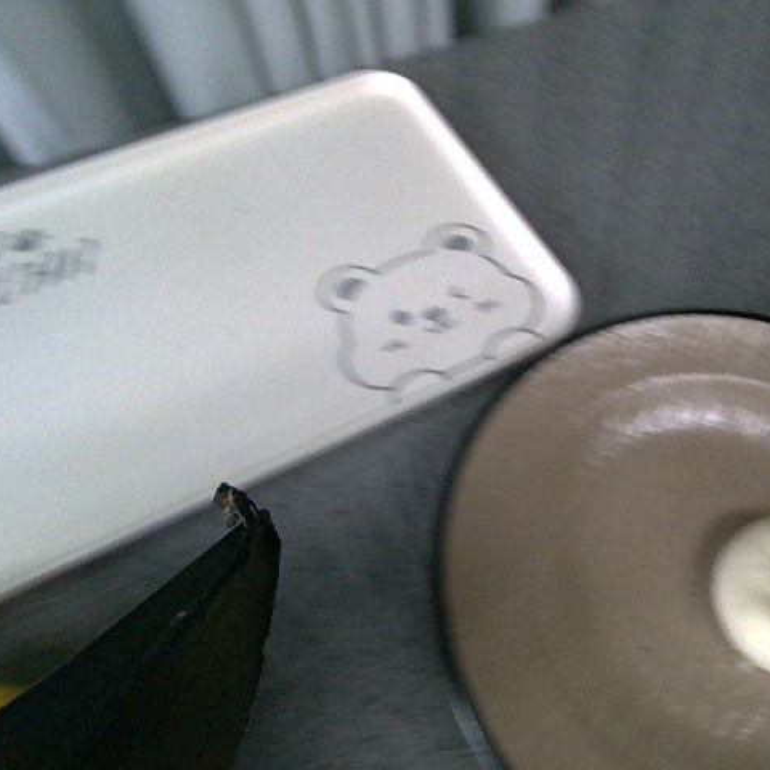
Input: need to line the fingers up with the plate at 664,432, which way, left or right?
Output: Right.
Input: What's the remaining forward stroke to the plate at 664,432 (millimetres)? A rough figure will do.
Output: About 158 mm.
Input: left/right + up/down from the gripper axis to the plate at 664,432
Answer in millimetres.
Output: Right by 74 mm, down by 86 mm.
